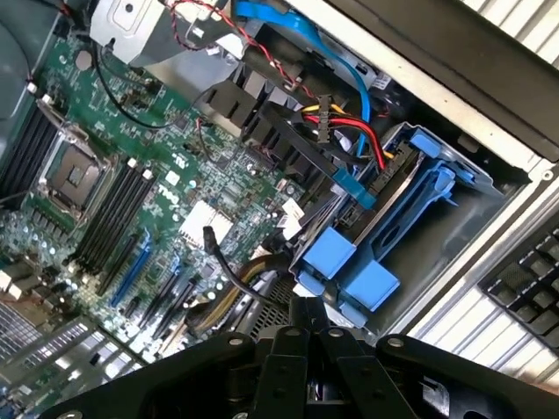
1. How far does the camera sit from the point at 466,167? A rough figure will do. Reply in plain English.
Relative to the camera, the point at 466,167 sits at a depth of 20 centimetres.
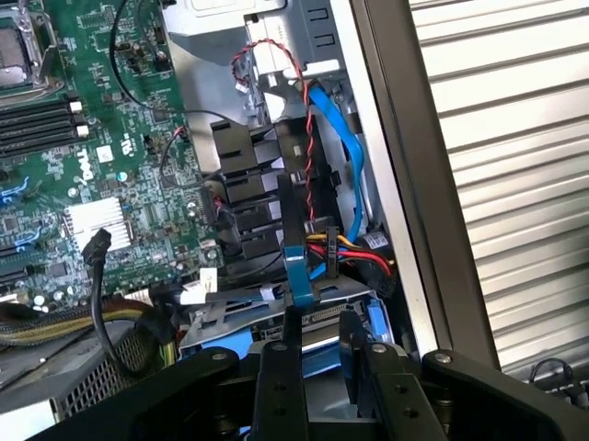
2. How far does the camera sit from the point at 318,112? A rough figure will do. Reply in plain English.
Relative to the camera, the point at 318,112 sits at a depth of 25 centimetres.
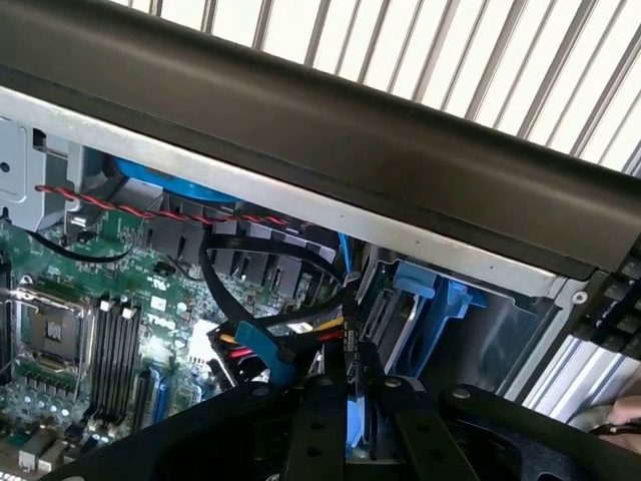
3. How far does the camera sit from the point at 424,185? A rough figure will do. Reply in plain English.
Relative to the camera, the point at 424,185 sits at a depth of 13 centimetres.
